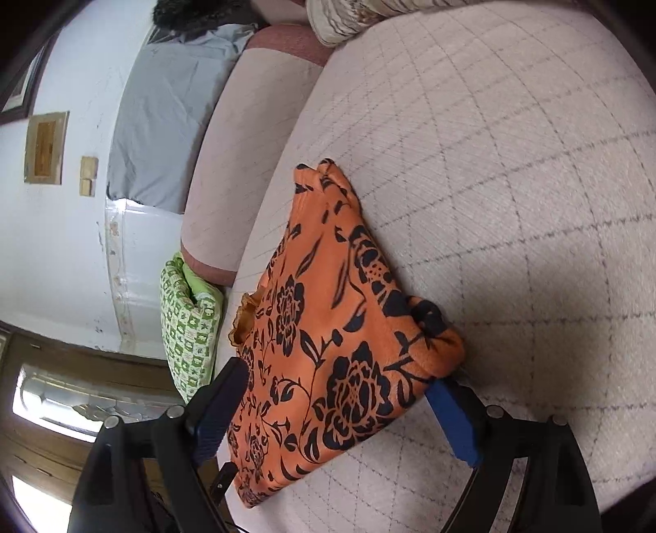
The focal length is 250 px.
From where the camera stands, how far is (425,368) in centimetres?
10.2

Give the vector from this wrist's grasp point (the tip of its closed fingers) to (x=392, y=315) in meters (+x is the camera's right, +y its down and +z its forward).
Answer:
(0.032, -0.020, -0.002)

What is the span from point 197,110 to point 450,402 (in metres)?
0.827

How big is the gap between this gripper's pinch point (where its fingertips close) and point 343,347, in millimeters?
30

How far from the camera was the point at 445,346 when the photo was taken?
10.3cm

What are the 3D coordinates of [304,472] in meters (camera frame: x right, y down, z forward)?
(-0.022, 0.168, 0.177)

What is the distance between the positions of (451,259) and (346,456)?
0.528ft

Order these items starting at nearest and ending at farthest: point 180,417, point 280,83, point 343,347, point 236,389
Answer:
point 180,417 → point 236,389 → point 343,347 → point 280,83

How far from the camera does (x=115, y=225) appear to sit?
2.420 feet

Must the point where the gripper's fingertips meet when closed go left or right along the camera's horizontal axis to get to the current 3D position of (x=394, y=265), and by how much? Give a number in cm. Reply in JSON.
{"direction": "right", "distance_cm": 4.2}

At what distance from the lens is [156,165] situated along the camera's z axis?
1.972ft

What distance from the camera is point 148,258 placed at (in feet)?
2.923

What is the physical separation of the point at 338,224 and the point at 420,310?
9.7 cm

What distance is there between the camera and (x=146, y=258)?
0.887 meters

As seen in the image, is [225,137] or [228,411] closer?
[228,411]

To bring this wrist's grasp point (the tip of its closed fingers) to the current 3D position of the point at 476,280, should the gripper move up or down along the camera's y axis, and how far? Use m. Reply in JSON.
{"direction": "up", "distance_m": 0.038}

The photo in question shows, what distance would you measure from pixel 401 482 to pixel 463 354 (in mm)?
92

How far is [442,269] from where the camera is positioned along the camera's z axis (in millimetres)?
127

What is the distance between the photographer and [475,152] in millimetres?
112

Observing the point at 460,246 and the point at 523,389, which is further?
the point at 460,246

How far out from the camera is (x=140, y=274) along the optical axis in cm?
91.7

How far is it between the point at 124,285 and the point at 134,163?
24.59 inches

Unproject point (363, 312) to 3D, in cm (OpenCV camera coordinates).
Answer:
(2.1, 1.7, 14.7)

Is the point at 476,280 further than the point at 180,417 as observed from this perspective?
Yes

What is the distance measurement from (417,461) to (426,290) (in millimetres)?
101

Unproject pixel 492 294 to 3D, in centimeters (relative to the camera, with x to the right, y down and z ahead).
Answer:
(7.6, 0.5, 9.9)

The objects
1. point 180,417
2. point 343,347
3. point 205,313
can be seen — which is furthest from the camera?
point 205,313
